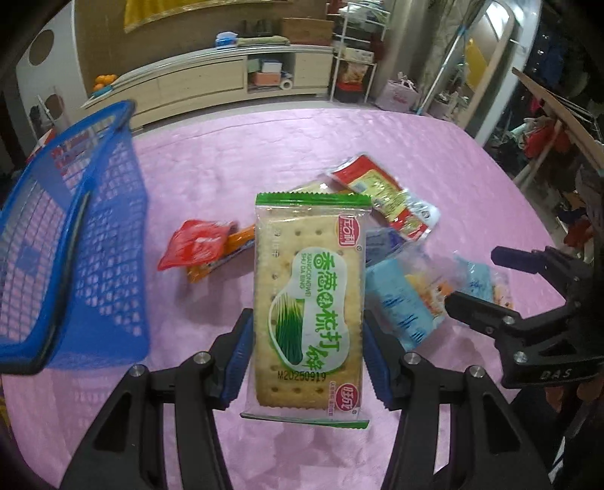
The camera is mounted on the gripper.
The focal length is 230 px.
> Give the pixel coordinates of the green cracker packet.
column 310, row 298
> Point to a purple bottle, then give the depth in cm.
Not found.
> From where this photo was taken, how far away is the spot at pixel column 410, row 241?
22.9 cm.
